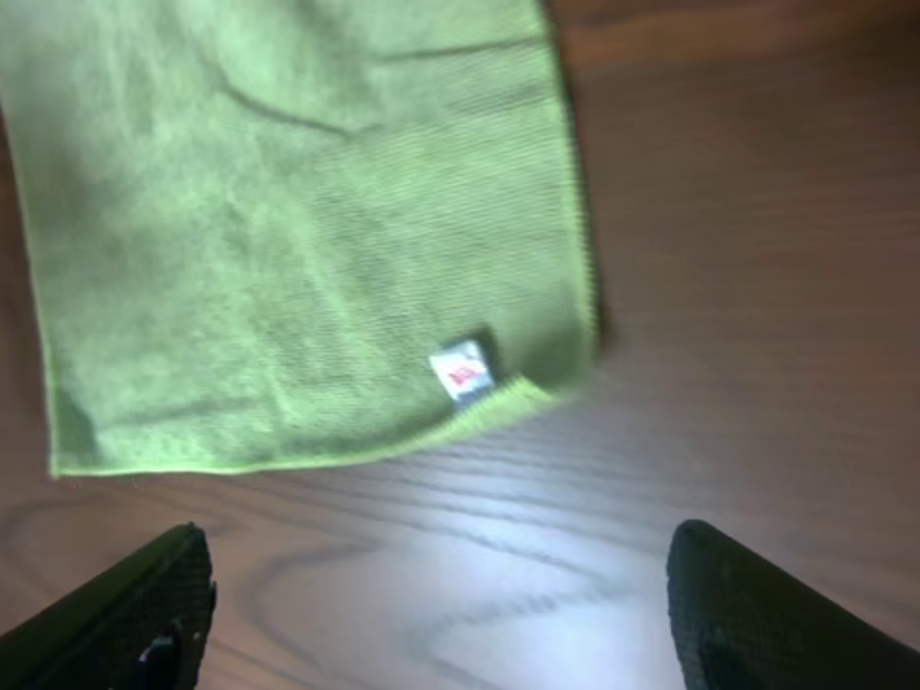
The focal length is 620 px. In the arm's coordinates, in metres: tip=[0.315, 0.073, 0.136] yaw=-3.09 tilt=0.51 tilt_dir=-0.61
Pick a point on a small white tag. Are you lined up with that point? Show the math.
Small white tag: at (460, 363)
Going straight down, the gripper lands at: (595, 394)
Gap right in the picture ≈ -0.050 m
Gap up in the picture ≈ 0.009 m
Picture right, in the arm's axes = (cos(yaw), sin(yaw)) = (cos(-3.09), sin(-3.09)) = (-0.999, -0.052)
Picture up, in the arm's axes = (-sin(yaw), cos(yaw)) = (0.052, -0.999)
Move = gap right × picture right + gap up × picture up = -0.050 × (-0.999, -0.052) + 0.009 × (0.052, -0.999) = (0.050, -0.006) m
Goal = tip + move = (0.315, 0.073) + (0.050, -0.006) = (0.365, 0.067) m
Distance to move = √(0.050² + (-0.006)²) = 0.050 m
Lined up (within 0.02 m)? 0.050 ≥ 0.02, so no
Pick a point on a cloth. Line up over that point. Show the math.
Cloth: at (294, 156)
Going straight down, the gripper lands at: (595, 394)
Gap right in the picture ≈ -0.130 m
Gap up in the picture ≈ 0.092 m
Picture right, in the arm's axes = (cos(yaw), sin(yaw)) = (cos(-3.09), sin(-3.09)) = (-0.999, -0.052)
Picture up, in the arm's axes = (-sin(yaw), cos(yaw)) = (0.052, -0.999)
Move = gap right × picture right + gap up × picture up = -0.130 × (-0.999, -0.052) + 0.092 × (0.052, -0.999) = (0.135, -0.085) m
Goal = tip + move = (0.315, 0.073) + (0.135, -0.085) = (0.450, -0.012) m
Distance to move = √(0.135² + (-0.085)²) = 0.160 m
Lined up already (within 0.02 m)? 0.160 ≥ 0.02, so no
